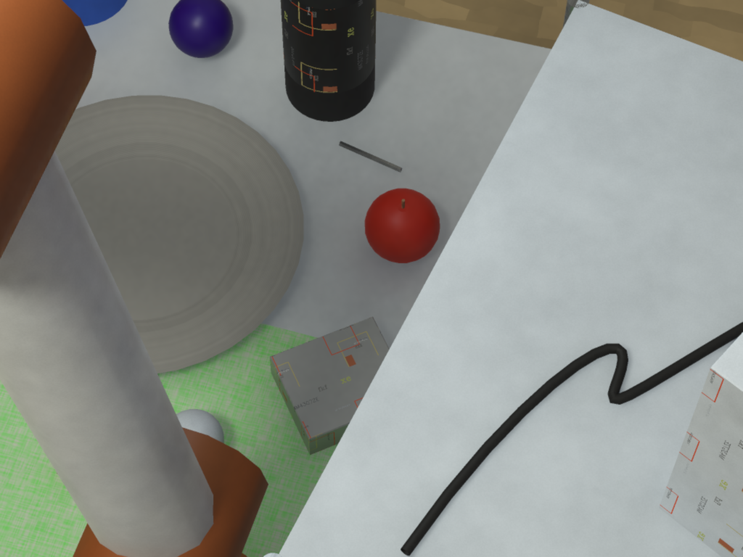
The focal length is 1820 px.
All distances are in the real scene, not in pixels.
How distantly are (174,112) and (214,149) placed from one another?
49mm

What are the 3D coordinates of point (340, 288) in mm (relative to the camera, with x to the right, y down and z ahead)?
(-25, 8, 1450)

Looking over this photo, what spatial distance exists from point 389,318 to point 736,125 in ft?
1.279

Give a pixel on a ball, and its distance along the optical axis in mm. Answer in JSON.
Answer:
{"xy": [200, 27], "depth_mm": 1519}

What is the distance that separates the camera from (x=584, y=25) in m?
1.174

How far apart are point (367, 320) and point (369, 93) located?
0.227 metres

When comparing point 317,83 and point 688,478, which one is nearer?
point 688,478

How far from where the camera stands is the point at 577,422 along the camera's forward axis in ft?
3.388

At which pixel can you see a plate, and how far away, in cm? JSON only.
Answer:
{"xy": [185, 219], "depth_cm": 147.5}

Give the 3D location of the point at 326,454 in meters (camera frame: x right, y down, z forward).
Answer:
(-0.034, 0.133, 1.377)

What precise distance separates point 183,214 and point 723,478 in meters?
0.661

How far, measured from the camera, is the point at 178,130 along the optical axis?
1.510 m

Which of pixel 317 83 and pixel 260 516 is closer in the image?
pixel 260 516

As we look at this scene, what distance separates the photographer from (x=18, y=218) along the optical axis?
77.1 cm

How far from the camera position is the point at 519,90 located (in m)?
1.548

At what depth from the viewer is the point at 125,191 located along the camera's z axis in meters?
1.488

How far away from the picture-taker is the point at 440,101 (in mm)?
1542

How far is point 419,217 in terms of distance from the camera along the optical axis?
1422mm

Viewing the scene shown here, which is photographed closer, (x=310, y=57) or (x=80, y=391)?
(x=80, y=391)
